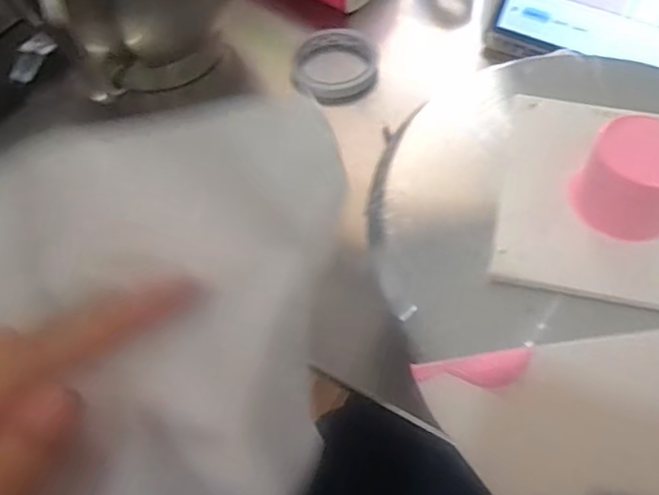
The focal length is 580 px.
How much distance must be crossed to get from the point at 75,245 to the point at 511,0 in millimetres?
564

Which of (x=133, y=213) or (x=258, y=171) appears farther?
(x=258, y=171)

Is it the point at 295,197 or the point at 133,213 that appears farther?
the point at 295,197

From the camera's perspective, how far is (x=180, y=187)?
0.613 ft

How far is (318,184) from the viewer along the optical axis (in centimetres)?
22.3

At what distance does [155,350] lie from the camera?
8.20 inches

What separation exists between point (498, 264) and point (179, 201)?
19.9cm

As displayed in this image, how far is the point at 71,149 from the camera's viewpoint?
15.4 cm

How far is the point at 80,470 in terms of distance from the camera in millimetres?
215

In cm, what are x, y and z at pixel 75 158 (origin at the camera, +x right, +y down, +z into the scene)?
(-6.4, -2.3, 15.6)

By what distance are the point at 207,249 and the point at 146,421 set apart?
7.0cm

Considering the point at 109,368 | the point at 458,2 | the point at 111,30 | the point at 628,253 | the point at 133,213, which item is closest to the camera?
the point at 133,213

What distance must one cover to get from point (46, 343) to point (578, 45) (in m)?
0.578

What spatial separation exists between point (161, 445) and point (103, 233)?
0.093 metres

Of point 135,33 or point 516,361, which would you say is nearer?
point 516,361

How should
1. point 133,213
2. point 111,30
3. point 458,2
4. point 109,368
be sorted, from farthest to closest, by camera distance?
1. point 458,2
2. point 111,30
3. point 109,368
4. point 133,213

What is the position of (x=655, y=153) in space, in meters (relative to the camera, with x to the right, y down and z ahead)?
(0.174, -0.050, 0.296)

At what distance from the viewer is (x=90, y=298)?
0.184 meters

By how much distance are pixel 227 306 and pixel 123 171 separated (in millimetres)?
66

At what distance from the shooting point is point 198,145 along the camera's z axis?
0.186 meters

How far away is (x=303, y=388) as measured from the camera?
26.4cm

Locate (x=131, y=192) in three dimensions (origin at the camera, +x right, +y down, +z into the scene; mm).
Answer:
(-57, -16, 175)

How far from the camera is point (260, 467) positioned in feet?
0.821
